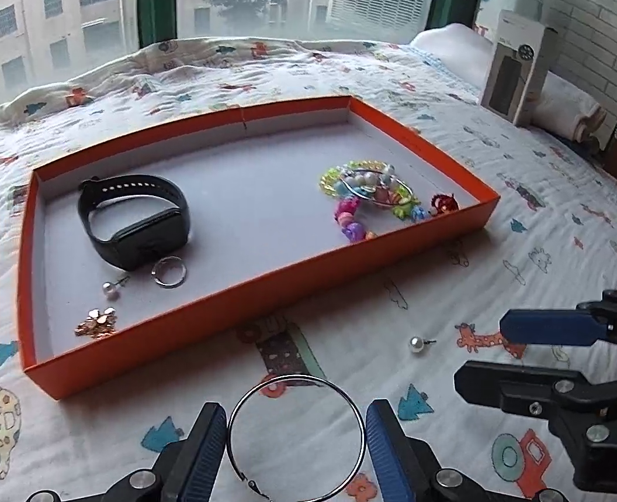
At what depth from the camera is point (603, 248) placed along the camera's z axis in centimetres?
26.9

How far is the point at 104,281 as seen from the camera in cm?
18.0

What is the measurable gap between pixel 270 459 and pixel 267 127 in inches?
10.88

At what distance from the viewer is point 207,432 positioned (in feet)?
0.302

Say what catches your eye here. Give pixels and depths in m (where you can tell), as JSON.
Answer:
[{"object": "orange tray", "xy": [238, 295], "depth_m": 0.151}, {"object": "small ring", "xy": [169, 272]}, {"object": "pearl stud earring", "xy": [418, 345], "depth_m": 0.168}, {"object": "thin silver hoop earring", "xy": [297, 439]}, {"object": "gold charm", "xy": [98, 322], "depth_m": 0.158}, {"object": "black smartwatch", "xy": [136, 219]}]

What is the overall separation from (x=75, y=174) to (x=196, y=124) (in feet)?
0.356

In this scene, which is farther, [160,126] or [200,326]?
[160,126]

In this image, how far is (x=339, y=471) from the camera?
0.122 metres

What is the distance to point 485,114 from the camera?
0.473m

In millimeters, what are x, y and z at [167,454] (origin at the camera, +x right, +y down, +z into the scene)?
(-39, 55, 82)

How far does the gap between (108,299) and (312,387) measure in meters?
0.118

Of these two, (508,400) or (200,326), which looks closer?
(508,400)

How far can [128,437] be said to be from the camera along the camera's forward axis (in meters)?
0.122

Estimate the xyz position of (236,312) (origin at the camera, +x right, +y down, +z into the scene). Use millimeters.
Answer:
(-33, 28, 160)

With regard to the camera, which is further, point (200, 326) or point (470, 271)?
point (470, 271)

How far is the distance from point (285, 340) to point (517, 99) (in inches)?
20.19

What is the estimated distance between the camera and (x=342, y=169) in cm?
27.1

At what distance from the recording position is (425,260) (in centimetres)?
21.7
